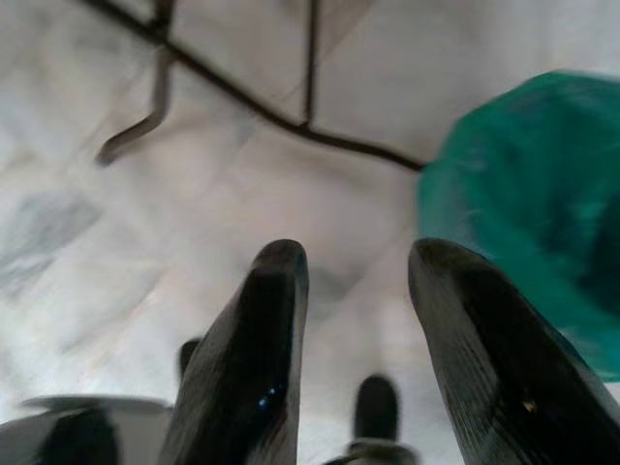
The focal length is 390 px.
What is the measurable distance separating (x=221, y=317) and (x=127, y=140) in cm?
69.9

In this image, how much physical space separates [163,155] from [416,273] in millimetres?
772

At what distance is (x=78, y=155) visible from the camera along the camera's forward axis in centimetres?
81.1

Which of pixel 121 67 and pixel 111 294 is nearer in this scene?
pixel 111 294

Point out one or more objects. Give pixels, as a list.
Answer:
- bin (528, 263)

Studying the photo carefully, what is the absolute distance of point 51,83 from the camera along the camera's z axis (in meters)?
0.851

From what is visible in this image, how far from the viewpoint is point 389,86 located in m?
0.791

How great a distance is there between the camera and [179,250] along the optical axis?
0.711 meters

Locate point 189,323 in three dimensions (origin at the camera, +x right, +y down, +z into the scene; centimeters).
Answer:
(-21.0, 16.5, 67.3)

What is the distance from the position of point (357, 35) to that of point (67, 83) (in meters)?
0.637

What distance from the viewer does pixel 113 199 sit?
30.48 inches

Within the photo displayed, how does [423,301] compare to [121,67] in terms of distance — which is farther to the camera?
[121,67]

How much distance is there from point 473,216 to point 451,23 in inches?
24.46

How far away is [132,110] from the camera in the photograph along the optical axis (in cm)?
81.2

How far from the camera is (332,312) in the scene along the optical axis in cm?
64.5

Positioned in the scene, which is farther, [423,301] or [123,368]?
[123,368]

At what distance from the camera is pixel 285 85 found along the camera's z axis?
78.5cm

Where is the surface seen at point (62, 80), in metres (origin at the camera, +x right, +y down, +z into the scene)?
(-0.543, -0.323, 0.848)
